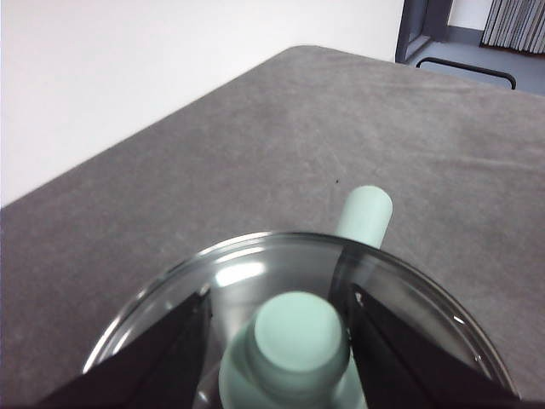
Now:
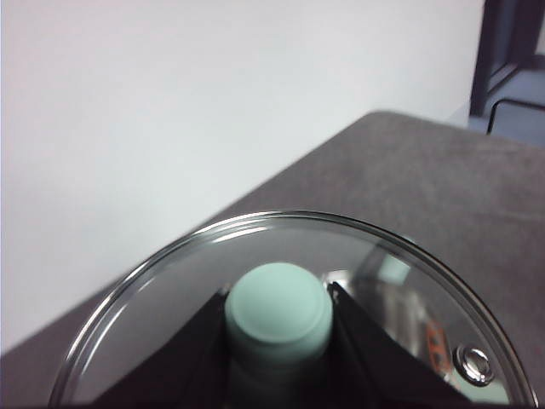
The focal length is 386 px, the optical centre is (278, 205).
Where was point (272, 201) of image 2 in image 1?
[157, 151]
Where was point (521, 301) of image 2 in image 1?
[515, 276]
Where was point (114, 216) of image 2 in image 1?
out of view
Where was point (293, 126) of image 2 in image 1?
[186, 46]
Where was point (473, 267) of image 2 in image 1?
[443, 232]
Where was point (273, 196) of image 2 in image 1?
[158, 145]
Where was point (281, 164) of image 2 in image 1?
[171, 103]
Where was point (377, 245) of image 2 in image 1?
moved
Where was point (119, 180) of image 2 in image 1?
out of view
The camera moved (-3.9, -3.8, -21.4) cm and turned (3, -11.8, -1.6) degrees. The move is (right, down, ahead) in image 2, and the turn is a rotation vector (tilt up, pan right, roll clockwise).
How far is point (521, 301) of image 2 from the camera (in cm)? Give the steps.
Match in image 1: (515, 276)
Lens distortion: small
With the camera's turn undone = (515, 276) rotated by (-3, 11.8, 1.6) degrees = (644, 321)
Shift in x = 644 - 521 = 123 px
Pixels from centre = 644 - 278 = 366 px
Depth = (focal length * move right - pixels from centre * move ahead) / shift = (386 * (-3.9) - 366 * (-21.4)) / 123 = (-1505.4 - (-7832.4)) / 123 = 6327 / 123 = 51.4 cm
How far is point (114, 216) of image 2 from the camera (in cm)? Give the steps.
Match in image 1: out of view, so can't triangulate
Depth by eye ≈ 59.1 cm
